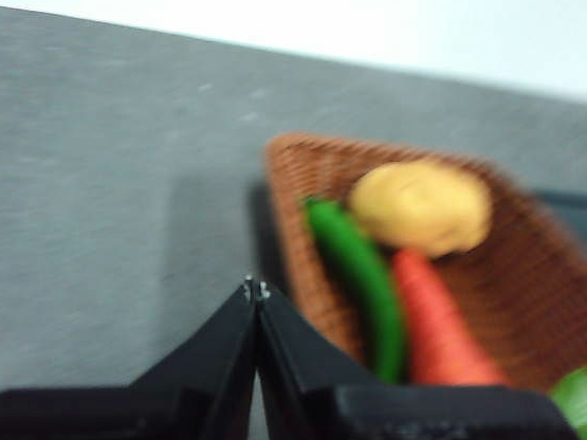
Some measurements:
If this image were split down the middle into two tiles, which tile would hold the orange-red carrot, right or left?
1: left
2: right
2
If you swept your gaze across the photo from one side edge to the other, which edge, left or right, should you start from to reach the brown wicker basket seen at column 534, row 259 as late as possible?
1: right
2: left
2
